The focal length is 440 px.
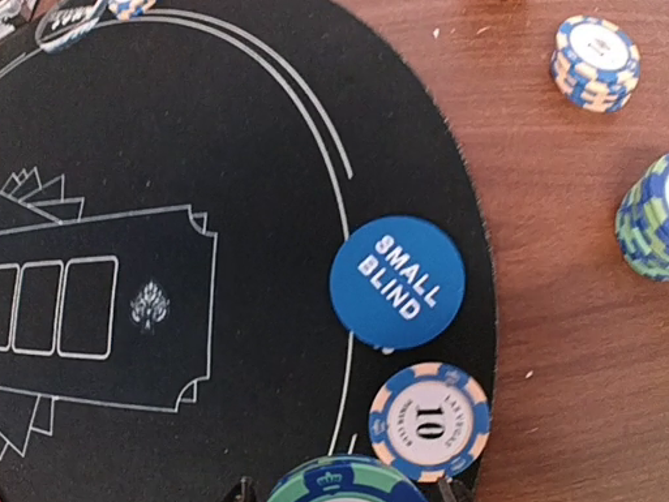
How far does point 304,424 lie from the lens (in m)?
0.150

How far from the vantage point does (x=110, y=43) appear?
234 mm

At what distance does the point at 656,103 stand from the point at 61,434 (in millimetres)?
320

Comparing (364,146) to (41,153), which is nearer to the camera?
(364,146)

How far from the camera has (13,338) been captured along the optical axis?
0.183 m

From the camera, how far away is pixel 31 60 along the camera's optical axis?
0.824ft

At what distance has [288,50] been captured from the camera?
0.203 m

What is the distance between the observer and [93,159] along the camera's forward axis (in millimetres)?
205

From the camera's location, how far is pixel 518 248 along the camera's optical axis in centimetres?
15.9

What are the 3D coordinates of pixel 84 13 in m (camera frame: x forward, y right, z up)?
(0.241, -0.172, 0.165)

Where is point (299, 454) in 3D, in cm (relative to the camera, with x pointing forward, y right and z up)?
(14.7, -1.3, -7.3)

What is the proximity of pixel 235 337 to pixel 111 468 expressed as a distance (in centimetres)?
8.3

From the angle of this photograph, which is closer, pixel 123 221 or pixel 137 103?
pixel 123 221

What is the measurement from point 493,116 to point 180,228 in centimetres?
14.3

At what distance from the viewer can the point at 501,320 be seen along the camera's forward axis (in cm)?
15.2

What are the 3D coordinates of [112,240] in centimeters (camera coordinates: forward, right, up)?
(18.8, -10.3, 0.5)

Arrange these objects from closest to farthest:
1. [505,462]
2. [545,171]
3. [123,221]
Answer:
1. [505,462]
2. [545,171]
3. [123,221]

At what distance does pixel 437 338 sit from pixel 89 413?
15.0 cm

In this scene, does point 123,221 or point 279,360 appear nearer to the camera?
point 279,360

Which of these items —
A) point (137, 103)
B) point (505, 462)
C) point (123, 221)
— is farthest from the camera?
point (137, 103)

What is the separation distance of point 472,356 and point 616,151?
4.37 inches

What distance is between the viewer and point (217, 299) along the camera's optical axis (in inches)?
6.70
